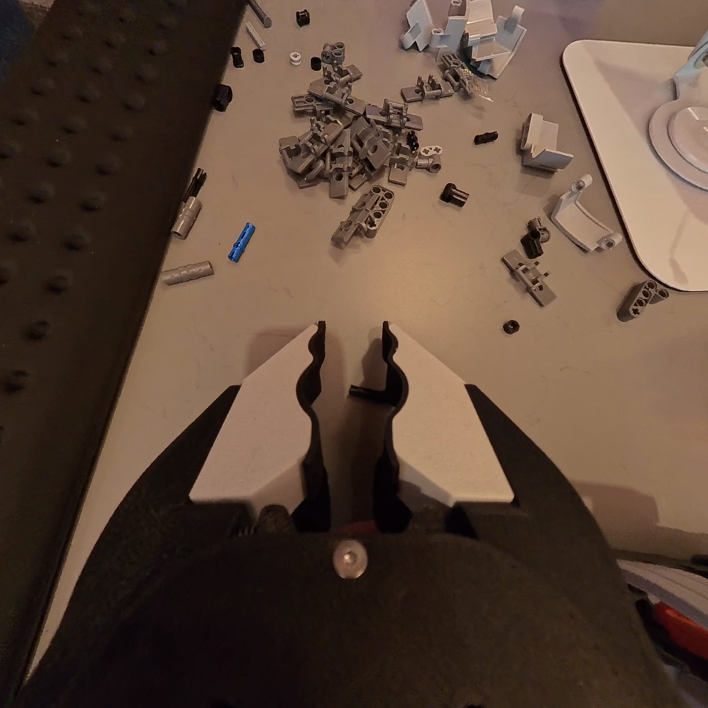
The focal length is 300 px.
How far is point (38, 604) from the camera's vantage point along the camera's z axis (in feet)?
0.361

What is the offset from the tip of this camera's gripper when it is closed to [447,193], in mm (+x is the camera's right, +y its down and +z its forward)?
(58, -85, 32)

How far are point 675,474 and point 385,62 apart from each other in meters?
0.320

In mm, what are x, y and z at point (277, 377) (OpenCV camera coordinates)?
(-25, 7, 96)

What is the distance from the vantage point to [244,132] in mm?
189

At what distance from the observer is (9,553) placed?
0.106 m

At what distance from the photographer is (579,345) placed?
17.1cm

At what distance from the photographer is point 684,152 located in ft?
0.685

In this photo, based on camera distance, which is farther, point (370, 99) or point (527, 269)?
point (370, 99)

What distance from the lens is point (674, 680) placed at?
0.072 metres

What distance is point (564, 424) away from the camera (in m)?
0.157

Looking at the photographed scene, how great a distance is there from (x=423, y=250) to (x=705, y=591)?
16.7 cm

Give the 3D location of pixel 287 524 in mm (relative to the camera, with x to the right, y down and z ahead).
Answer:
(-13, 33, 57)

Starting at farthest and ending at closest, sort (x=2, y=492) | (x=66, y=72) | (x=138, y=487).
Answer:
(x=66, y=72) > (x=2, y=492) > (x=138, y=487)

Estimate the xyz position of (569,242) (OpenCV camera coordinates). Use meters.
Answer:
(0.139, -0.072, 0.191)

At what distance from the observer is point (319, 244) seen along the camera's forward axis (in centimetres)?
17.3

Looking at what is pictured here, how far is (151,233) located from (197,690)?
0.175m

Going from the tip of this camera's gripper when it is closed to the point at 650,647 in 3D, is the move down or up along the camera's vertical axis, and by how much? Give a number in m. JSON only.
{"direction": "down", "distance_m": 0.058}

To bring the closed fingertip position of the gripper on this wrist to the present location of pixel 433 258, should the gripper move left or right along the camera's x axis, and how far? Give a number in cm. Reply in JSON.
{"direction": "right", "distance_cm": 4.7}

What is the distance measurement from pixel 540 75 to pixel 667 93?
104mm

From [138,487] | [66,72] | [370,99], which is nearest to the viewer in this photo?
[138,487]

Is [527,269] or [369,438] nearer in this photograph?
[369,438]

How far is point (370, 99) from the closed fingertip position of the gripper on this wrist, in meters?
0.173

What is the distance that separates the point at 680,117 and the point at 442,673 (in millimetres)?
359

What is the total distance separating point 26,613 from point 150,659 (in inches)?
4.91

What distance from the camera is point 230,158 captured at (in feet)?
0.599
